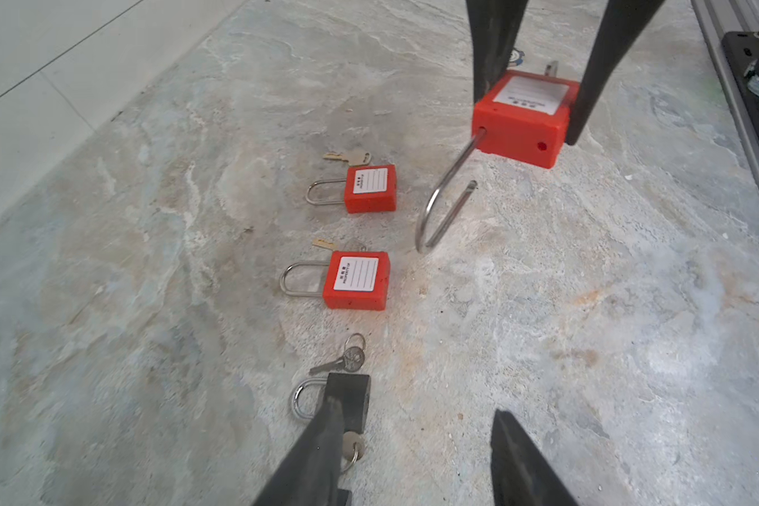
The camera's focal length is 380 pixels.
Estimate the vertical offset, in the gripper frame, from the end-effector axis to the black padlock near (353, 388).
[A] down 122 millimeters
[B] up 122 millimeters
[A]
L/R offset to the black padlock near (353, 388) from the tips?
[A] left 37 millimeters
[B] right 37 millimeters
[A]
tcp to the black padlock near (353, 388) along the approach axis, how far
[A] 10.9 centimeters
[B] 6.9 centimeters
[A]
